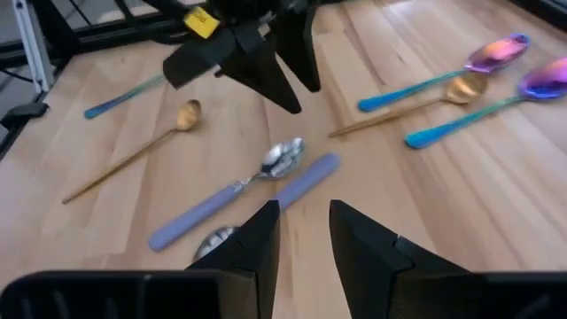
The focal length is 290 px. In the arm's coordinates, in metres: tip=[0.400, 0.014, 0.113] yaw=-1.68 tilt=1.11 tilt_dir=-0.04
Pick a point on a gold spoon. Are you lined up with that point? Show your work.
Gold spoon: at (190, 111)
Where the gripper would land if lowered straight down: (321, 307)
Offset right in the image ≈ -0.133 m
Offset up in the image ≈ 0.211 m
Image right, in the arm's axes = (cos(yaw), sin(yaw)) = (cos(-1.68), sin(-1.68)) = (-0.109, -0.994)
Image up, in the arm's axes = (-sin(yaw), cos(yaw)) = (0.994, -0.109)
Move = offset right * image right + offset up * image up = -0.133 * (-0.109, -0.994) + 0.211 * (0.994, -0.109) = (0.224, 0.109) m
Target = tip + move = (0.400, 0.014) + (0.224, 0.109) = (0.624, 0.123) m
Distance to move = sqrt(0.224^2 + 0.109^2) = 0.249 m
Lined up (within 0.02 m)? 0.249 >= 0.02, so no
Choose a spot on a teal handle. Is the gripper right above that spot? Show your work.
Teal handle: at (423, 137)
Where the gripper would land if lowered straight down: (321, 307)
Offset right in the image ≈ 0.115 m
Offset up in the image ≈ 0.148 m
Image right, in the arm's axes = (cos(yaw), sin(yaw)) = (cos(-1.68), sin(-1.68)) = (-0.109, -0.994)
Image up, in the arm's axes = (-sin(yaw), cos(yaw)) = (0.994, -0.109)
Move = offset right * image right + offset up * image up = 0.115 * (-0.109, -0.994) + 0.148 * (0.994, -0.109) = (0.135, -0.130) m
Target = tip + move = (0.400, 0.014) + (0.135, -0.130) = (0.535, -0.116) m
Distance to move = sqrt(0.135^2 + (-0.130)^2) = 0.187 m
Lined up (within 0.02 m)? 0.187 >= 0.02, so no
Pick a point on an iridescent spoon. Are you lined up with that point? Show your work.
Iridescent spoon: at (494, 56)
Where the gripper would land if lowered straight down: (321, 307)
Offset right in the image ≈ 0.214 m
Offset up in the image ≈ 0.238 m
Image right, in the arm's axes = (cos(yaw), sin(yaw)) = (cos(-1.68), sin(-1.68)) = (-0.109, -0.994)
Image up, in the arm's axes = (-sin(yaw), cos(yaw)) = (0.994, -0.109)
Move = offset right * image right + offset up * image up = 0.214 * (-0.109, -0.994) + 0.238 * (0.994, -0.109) = (0.213, -0.239) m
Target = tip + move = (0.400, 0.014) + (0.213, -0.239) = (0.613, -0.225) m
Distance to move = sqrt(0.213^2 + (-0.239)^2) = 0.320 m
Lined up (within 0.02 m)? 0.320 >= 0.02, so no
